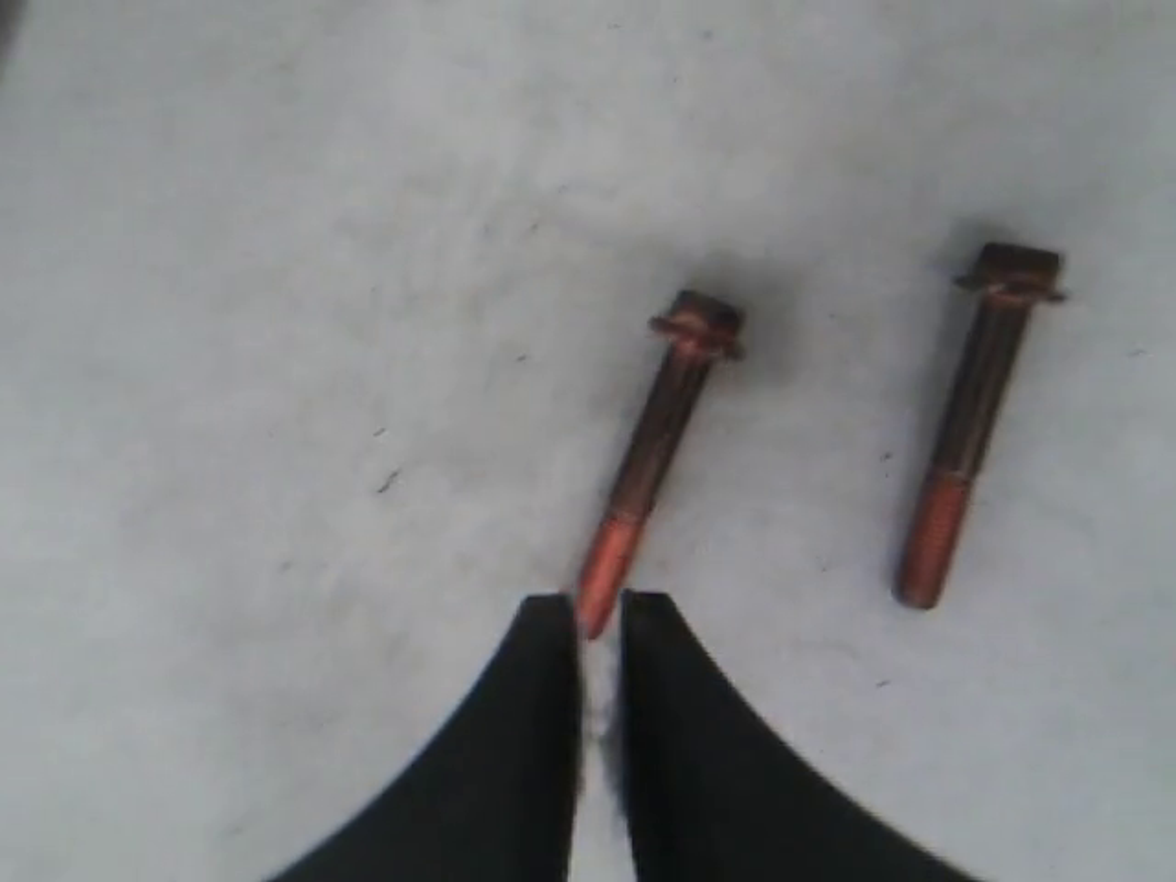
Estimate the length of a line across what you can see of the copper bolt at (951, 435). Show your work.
Real size ≈ 6.6 cm
Opposite edges: (904, 550), (1028, 249)
Size in pixels = √((1028 - 904)² + (550 - 249)²) = 326 px
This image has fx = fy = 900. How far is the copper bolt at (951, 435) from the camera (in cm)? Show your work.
Depth = focal length × real size / size in pixels = 900 × 6.6 / 326 = 18.2 cm
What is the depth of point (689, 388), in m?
0.187
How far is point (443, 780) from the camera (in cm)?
7.4
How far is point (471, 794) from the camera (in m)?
0.072
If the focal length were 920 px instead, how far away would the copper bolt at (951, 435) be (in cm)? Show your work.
Depth = focal length × real size / size in pixels = 920 × 6.6 / 326 = 18.6 cm
